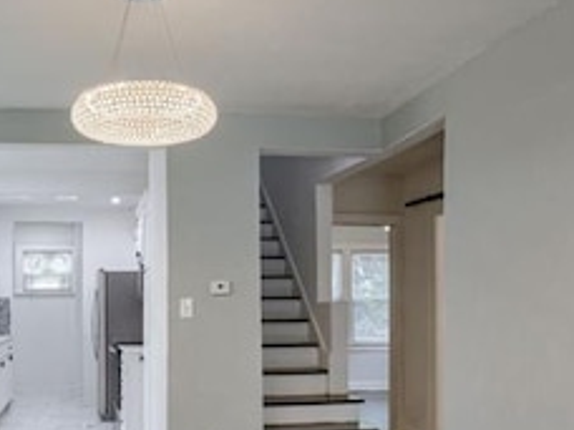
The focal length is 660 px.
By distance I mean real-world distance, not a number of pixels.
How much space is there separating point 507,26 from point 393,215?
330 centimetres

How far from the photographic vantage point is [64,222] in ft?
26.7

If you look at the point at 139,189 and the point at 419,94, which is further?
the point at 139,189

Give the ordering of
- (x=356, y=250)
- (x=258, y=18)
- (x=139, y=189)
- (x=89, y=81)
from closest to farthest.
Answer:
(x=258, y=18) → (x=89, y=81) → (x=139, y=189) → (x=356, y=250)

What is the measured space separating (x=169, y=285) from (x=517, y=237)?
189cm

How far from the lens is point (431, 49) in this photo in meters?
3.46

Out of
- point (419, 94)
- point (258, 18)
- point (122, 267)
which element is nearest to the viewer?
point (258, 18)

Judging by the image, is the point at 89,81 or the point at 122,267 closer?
the point at 89,81

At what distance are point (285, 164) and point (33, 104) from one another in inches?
116

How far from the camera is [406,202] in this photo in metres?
6.39

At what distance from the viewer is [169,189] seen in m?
4.06

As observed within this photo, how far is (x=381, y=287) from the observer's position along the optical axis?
1017 cm

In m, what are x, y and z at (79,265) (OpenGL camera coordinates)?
(-2.70, -0.64, -8.12)

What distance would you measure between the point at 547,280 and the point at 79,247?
6.34m

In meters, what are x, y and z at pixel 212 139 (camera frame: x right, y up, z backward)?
(-0.51, 0.45, -4.20)

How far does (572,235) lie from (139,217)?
5.23 m

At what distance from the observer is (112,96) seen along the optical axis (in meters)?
2.37

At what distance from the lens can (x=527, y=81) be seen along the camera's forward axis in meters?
3.23

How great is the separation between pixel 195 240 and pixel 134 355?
177cm

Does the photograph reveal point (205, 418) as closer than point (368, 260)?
Yes

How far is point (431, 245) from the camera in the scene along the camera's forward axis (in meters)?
6.12

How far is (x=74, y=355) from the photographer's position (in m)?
8.16

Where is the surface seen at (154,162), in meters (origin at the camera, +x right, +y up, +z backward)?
(-0.87, 0.32, -4.17)
